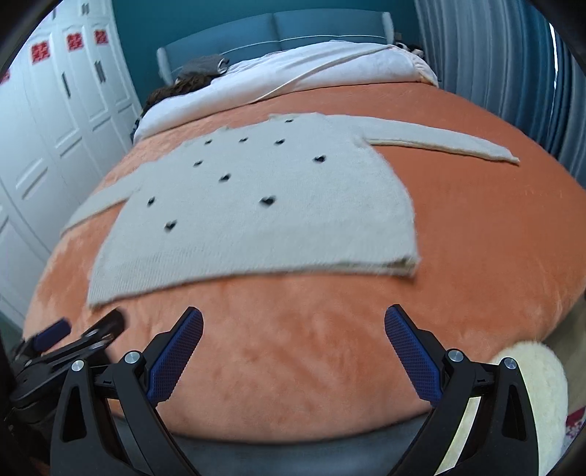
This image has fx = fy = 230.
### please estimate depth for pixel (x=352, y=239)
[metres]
Approximately 0.247 m

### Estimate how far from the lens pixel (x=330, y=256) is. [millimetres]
Approximately 238 mm

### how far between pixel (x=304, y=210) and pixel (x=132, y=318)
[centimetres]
Approximately 26.8 cm

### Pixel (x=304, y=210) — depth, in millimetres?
Approximately 292 mm

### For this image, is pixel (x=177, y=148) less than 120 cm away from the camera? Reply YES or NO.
YES

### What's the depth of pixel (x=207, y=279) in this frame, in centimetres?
Approximately 25.0 cm

